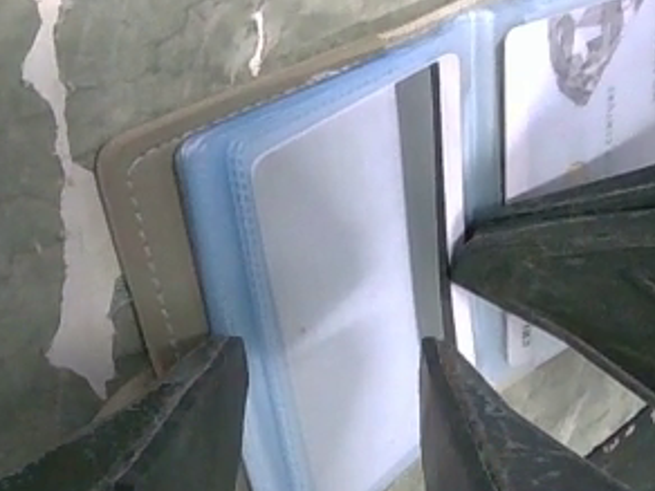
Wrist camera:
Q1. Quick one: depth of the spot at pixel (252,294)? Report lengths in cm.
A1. 15.2 centimetres

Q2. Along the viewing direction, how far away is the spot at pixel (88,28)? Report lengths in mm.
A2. 125 millimetres

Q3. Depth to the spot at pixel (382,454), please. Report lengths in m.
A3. 0.192 metres

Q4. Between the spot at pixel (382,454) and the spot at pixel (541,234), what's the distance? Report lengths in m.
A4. 0.059 metres

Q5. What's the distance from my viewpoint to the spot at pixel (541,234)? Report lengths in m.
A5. 0.178 metres

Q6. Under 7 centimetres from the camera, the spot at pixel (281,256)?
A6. no

